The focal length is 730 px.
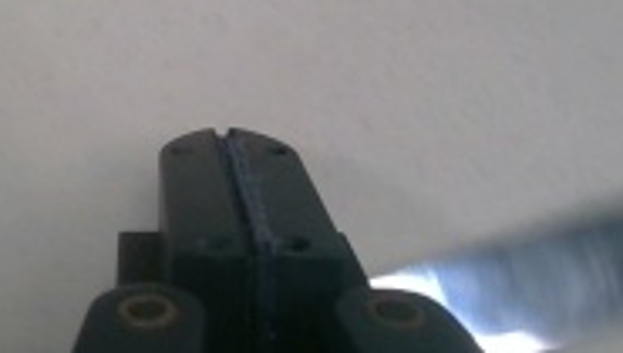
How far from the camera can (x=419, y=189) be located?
11.8 centimetres

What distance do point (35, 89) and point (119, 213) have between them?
2.6cm

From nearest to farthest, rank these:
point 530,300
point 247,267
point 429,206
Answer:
point 247,267 < point 530,300 < point 429,206

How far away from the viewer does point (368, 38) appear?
12.3 cm

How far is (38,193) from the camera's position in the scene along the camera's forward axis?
0.114 m

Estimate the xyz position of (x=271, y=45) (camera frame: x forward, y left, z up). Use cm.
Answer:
(12.2, 0.7, 2.2)

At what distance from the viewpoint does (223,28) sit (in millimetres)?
123

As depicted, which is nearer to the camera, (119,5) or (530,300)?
(530,300)

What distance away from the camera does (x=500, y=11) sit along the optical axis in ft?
0.413

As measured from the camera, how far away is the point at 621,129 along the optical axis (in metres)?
0.123

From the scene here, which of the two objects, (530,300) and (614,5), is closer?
(530,300)

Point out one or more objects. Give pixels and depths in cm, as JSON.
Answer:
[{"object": "shiny blade", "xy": [621, 243], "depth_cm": 11.9}]

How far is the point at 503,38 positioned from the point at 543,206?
27 mm

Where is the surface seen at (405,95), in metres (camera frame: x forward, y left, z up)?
(0.121, -0.014, 0.013)

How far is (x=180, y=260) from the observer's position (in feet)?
0.246

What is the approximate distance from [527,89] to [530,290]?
0.037 meters

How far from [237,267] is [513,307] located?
3.7 cm

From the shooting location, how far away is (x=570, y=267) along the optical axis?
0.376 ft
